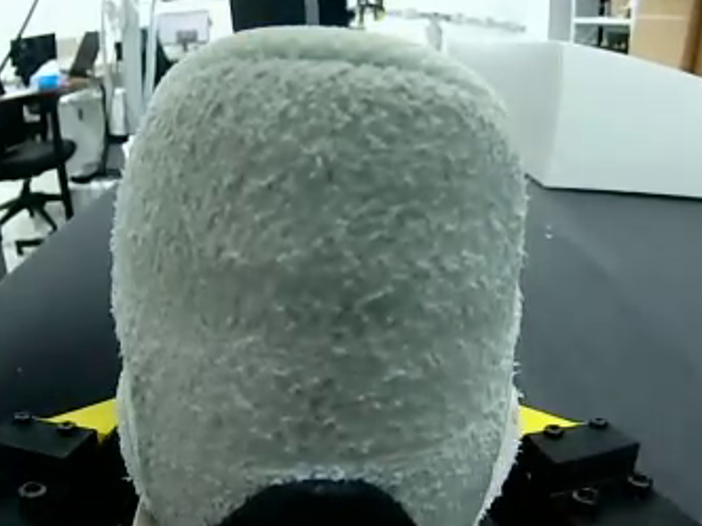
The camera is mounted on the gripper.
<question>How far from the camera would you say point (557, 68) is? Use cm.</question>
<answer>35.0</answer>
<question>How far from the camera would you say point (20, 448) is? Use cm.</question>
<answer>5.9</answer>
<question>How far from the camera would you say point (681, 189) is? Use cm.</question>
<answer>41.2</answer>
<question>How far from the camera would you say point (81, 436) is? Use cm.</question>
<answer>6.9</answer>
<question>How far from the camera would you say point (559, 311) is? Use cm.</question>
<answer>21.3</answer>
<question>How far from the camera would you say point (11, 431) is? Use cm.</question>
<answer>6.4</answer>
